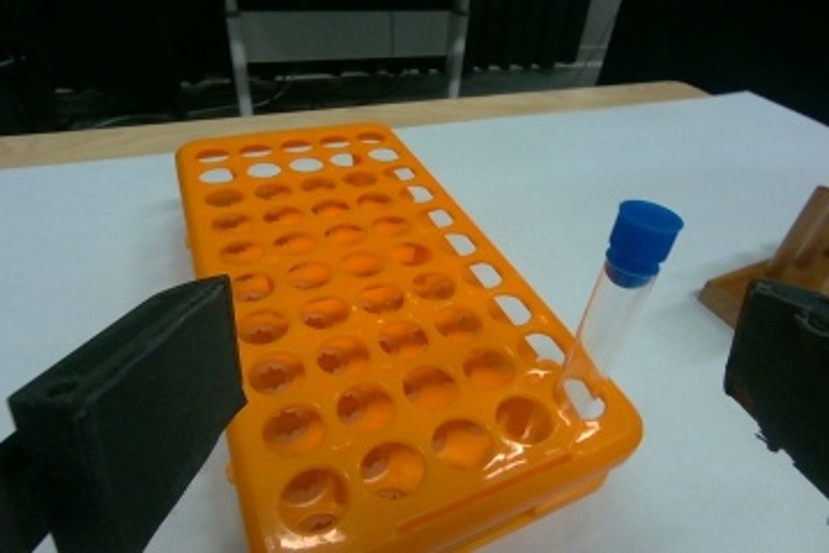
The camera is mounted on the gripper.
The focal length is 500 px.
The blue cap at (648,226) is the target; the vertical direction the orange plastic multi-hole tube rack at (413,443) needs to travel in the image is up.
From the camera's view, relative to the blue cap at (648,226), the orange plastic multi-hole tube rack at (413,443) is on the left.
